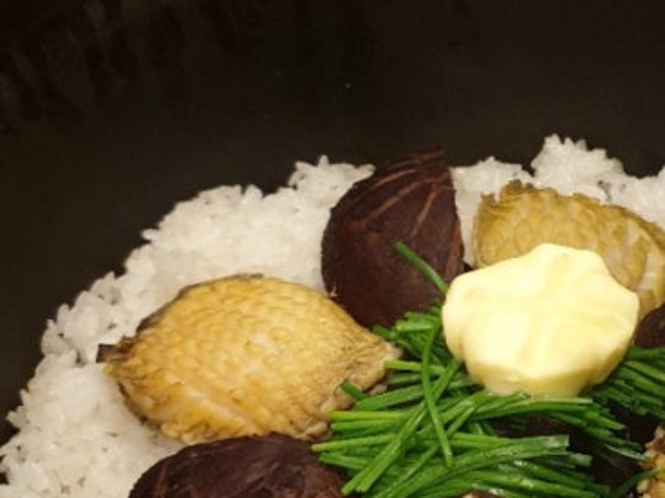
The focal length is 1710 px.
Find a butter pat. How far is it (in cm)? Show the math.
Position in the image: (541, 322)
Edge pixels: (443, 327), (638, 314)
Apparent size = √((638 − 443)² + (327 − 314)²) = 195 px
Real size ≈ 4.0 cm
Distance = focal length × real size / apparent size = 1710 × 4.0 / 195 = 35.1 cm
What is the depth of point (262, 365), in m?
0.354
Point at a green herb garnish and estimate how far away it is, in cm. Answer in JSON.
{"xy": [499, 441], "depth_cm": 33.9}
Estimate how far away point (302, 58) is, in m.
0.397
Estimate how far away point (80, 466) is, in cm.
36.3
